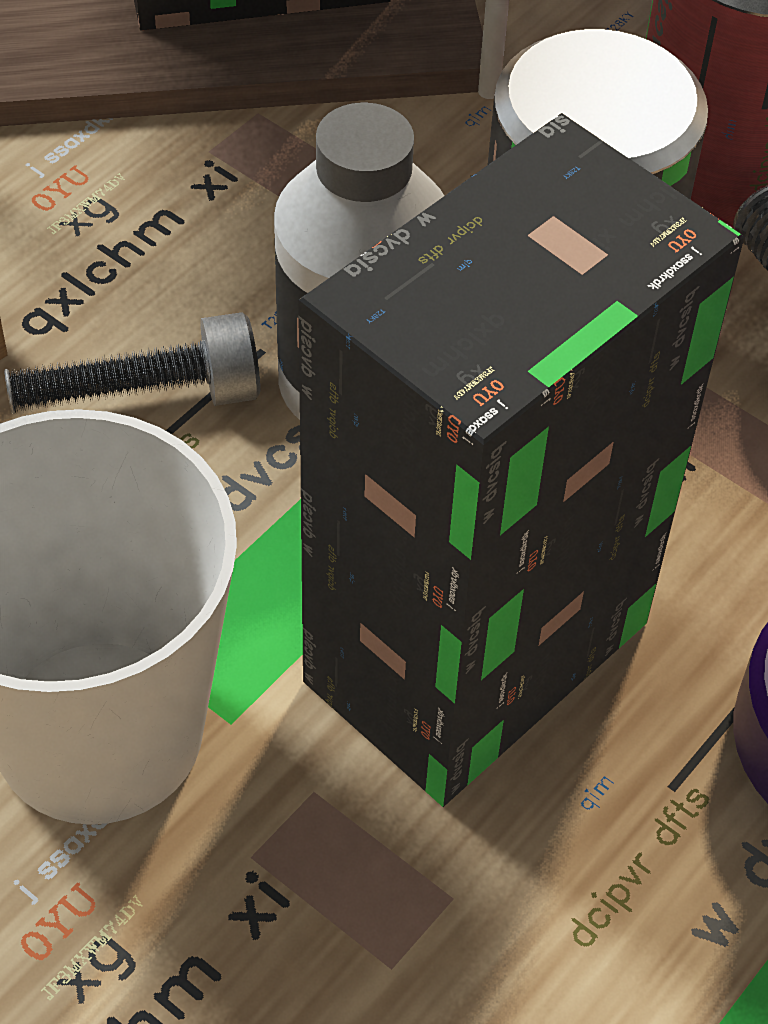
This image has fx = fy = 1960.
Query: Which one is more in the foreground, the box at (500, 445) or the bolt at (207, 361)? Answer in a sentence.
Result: The box is in front.
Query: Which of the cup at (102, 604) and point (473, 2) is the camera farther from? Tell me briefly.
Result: Point (473, 2), by depth.
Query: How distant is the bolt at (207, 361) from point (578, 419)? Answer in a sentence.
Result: The distance is about 21.6 cm.
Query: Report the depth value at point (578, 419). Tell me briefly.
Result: About 48.3 cm.
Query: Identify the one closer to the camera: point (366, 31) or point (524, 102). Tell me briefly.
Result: Closer: point (524, 102)
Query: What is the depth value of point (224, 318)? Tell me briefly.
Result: 66.9 cm, roughly.
